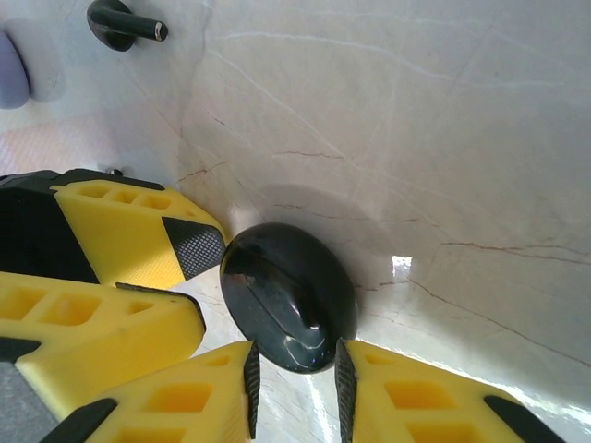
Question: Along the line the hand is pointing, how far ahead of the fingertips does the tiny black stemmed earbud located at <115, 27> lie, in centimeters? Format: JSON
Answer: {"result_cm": 6.4}

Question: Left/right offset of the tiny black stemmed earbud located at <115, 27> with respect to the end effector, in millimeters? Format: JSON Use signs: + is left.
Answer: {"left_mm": 58}

